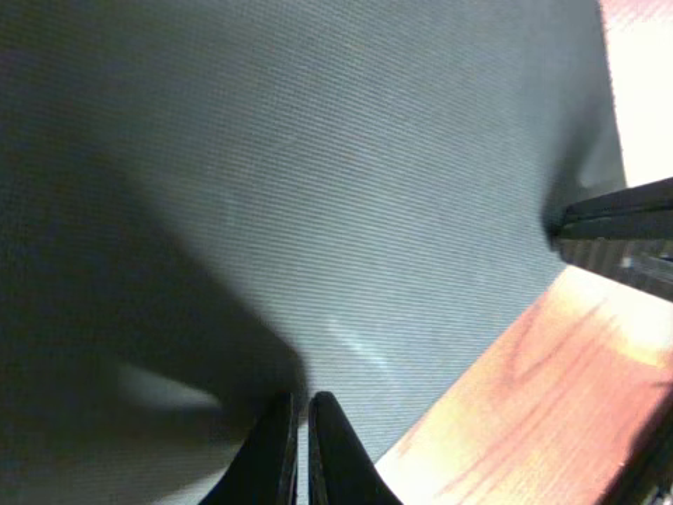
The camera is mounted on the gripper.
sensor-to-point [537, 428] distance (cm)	29.2
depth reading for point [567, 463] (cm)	31.6
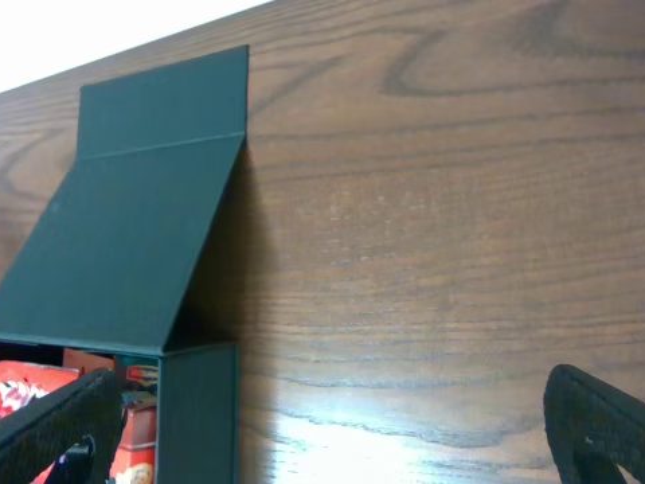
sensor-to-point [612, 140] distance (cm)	24.9
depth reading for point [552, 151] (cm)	26.1
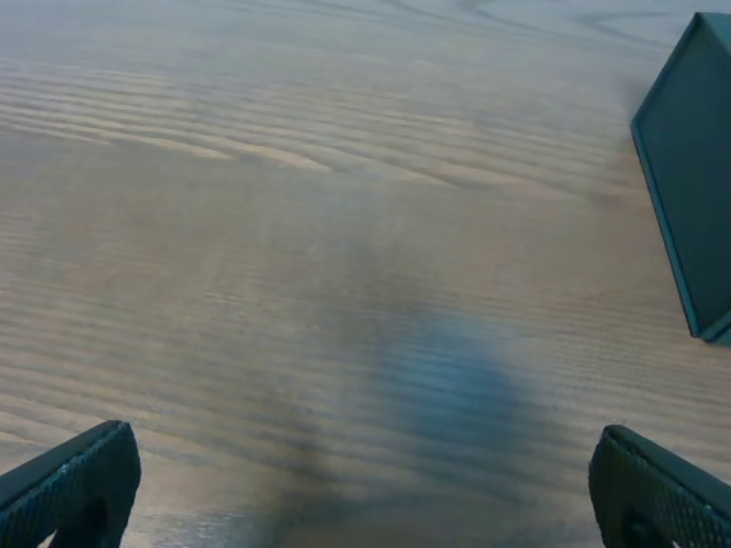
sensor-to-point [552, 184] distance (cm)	31.2
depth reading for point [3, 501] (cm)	6.2
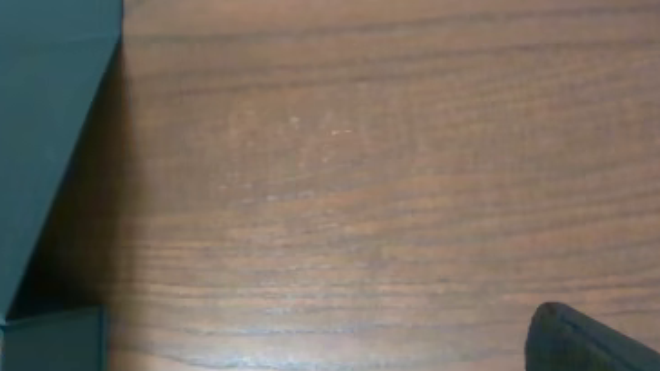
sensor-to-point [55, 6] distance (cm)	35.8
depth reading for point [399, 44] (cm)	30.2
